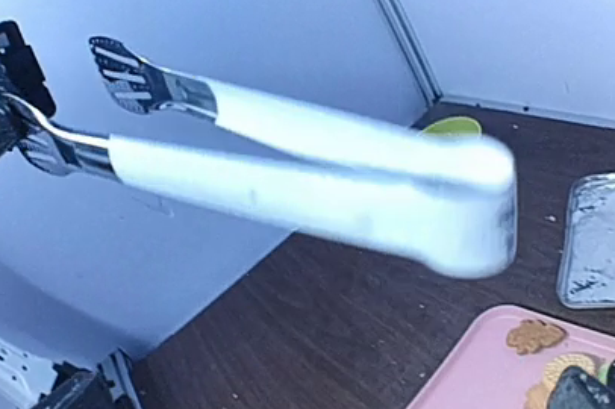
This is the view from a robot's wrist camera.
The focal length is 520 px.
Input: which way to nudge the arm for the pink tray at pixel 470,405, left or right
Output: Looks like right.
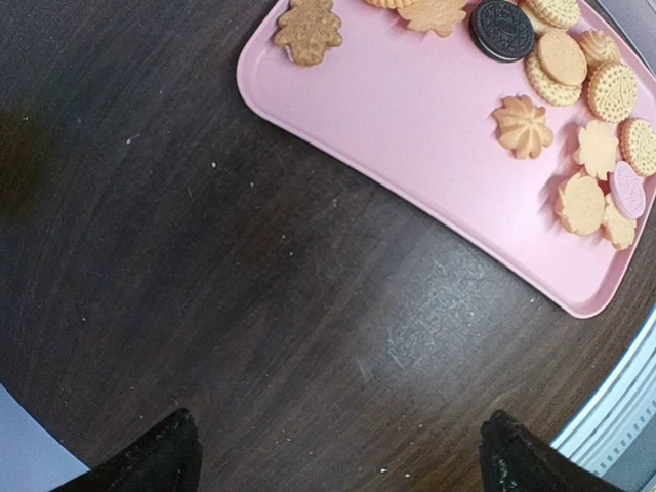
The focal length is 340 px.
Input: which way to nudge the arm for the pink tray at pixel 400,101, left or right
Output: Looks like right.
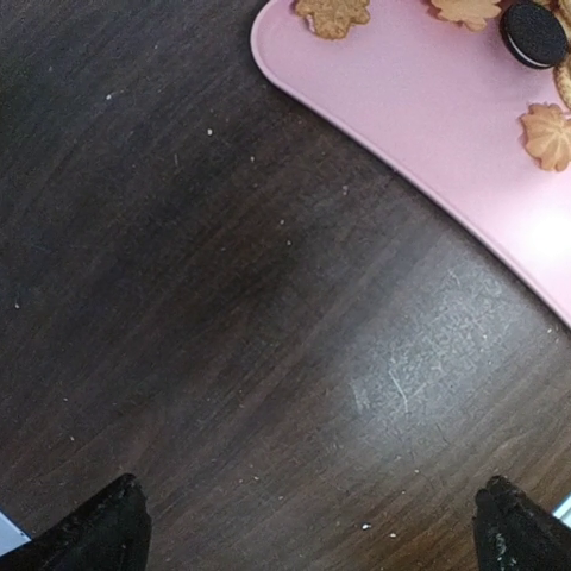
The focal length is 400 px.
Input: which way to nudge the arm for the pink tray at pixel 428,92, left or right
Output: Looks like right.
